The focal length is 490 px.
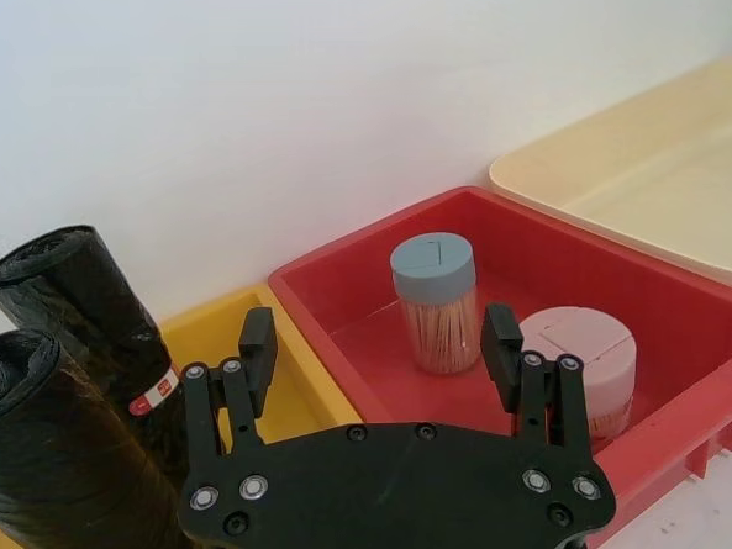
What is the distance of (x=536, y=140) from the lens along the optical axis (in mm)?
438

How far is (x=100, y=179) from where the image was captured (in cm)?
28.0

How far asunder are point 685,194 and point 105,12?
0.486 meters

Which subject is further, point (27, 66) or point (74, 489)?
point (27, 66)

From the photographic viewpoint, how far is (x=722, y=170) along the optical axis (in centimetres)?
47.0

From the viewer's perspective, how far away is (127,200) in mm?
291

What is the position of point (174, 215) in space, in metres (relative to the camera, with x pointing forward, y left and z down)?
(0.306, 0.121, -0.037)

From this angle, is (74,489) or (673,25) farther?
(673,25)

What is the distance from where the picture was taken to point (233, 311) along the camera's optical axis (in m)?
0.337

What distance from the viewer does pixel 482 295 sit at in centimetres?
38.6

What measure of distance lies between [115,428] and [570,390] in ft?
0.489

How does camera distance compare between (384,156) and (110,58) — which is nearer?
(110,58)

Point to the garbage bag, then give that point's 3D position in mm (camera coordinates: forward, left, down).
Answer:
(46, 470), at (140, 93, 57)

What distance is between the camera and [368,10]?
328 millimetres

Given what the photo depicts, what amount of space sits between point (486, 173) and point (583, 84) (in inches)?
5.17

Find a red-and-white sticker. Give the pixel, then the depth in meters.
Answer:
(154, 394), 0.256 meters

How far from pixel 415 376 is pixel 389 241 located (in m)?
0.108

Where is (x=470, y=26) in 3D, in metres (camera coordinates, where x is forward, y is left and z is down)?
(0.369, -0.080, -0.190)

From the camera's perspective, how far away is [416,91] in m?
0.363
